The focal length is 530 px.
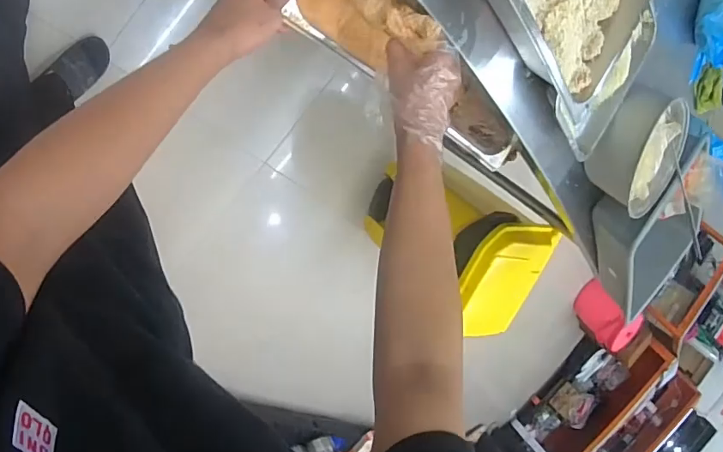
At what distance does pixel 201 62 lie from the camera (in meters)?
0.394

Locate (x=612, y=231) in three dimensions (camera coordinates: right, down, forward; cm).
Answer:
(54.4, 2.4, 104.1)

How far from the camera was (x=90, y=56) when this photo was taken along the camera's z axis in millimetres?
1100

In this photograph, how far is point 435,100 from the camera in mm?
544

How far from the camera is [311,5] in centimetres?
70.7

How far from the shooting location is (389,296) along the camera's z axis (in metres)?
0.490

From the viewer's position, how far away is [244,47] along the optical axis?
427 mm

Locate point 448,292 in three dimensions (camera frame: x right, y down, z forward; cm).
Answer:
(8.2, 6.2, 48.7)

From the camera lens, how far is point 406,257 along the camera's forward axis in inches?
19.57

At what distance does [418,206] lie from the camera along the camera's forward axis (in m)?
0.522

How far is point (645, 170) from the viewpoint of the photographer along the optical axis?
858mm
